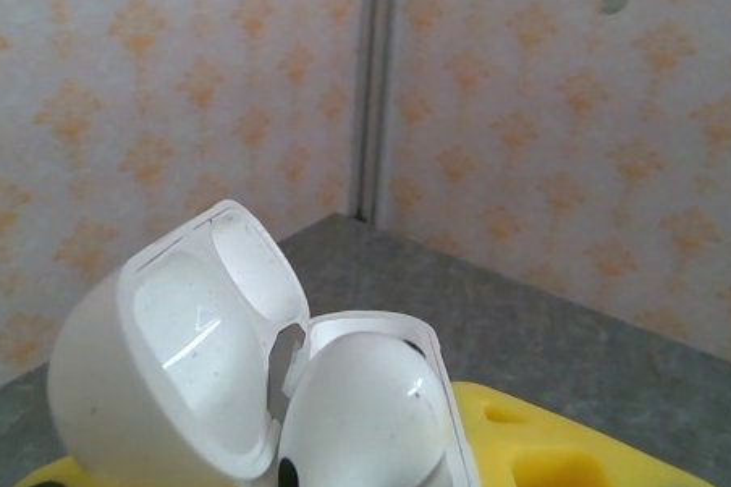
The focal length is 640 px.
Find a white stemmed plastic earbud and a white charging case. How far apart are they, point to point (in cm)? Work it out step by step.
White stemmed plastic earbud: pixel (367, 423), depth ≈ 5.9 cm
White charging case: pixel (180, 358), depth ≈ 5.9 cm
Difference in the image plane ≈ 1.8 cm
Depth difference = 5.9 - 5.9 = 0.0 cm
Distance = √(difference in the image plane² + depth difference²) = √(1.8² + 0.0²) = 1.8 cm
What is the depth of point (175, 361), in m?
0.058
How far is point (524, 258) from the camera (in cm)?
80.4
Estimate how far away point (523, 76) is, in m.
0.738
